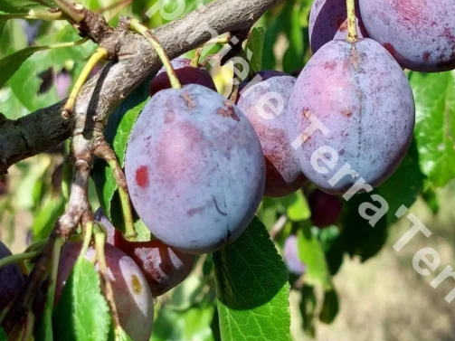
The physical length of the fruit stem at 106,276 comes to roughly 28 mm.
To fit around the plum at 194,169, the fingers should spread 35 mm.
The distance separating the green stem at 350,2 and the plum at 194,169 is roughly 64 mm.
The picture puts the plum at 194,169 at a depth of 250 mm.
